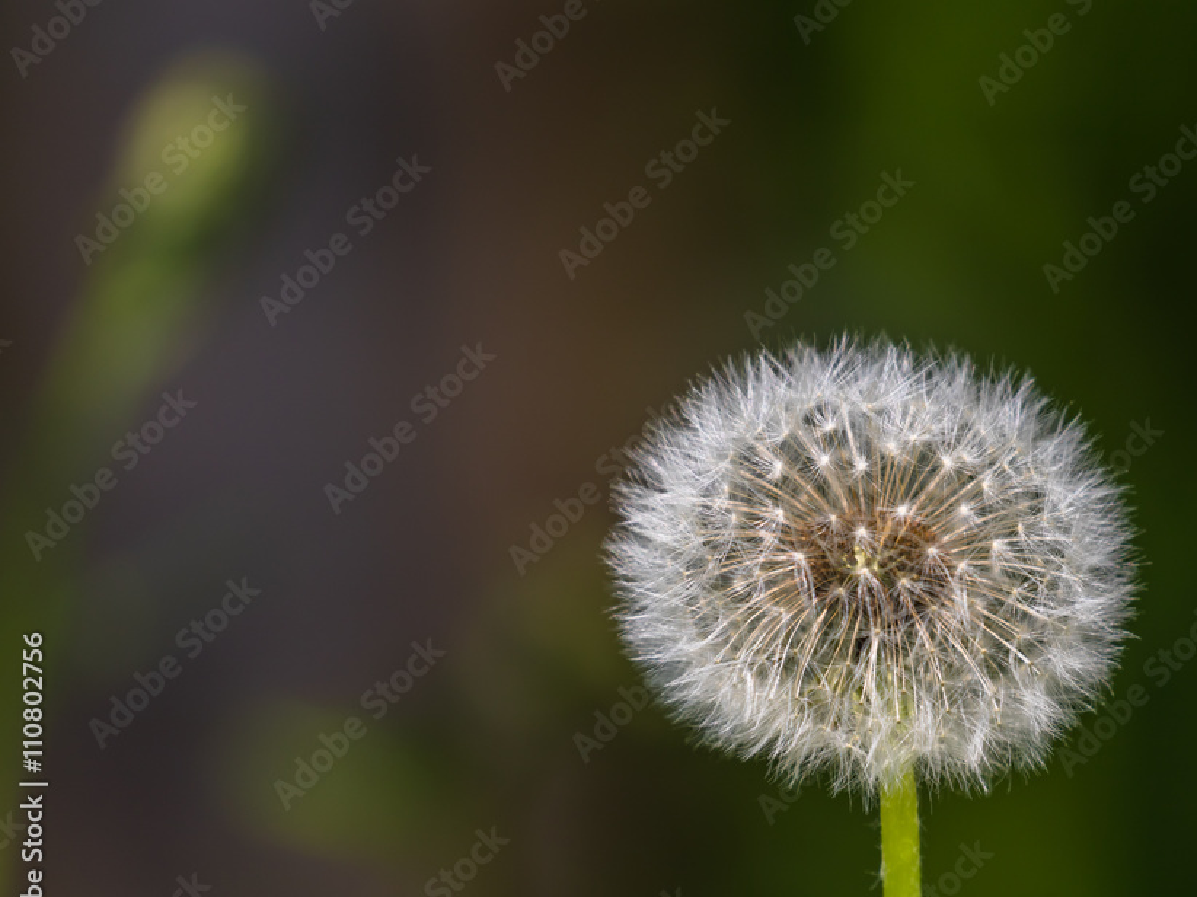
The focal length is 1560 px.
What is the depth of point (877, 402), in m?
0.142
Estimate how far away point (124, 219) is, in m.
0.155
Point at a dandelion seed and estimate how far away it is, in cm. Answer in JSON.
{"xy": [874, 567], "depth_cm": 13.1}
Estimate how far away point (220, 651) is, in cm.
15.7
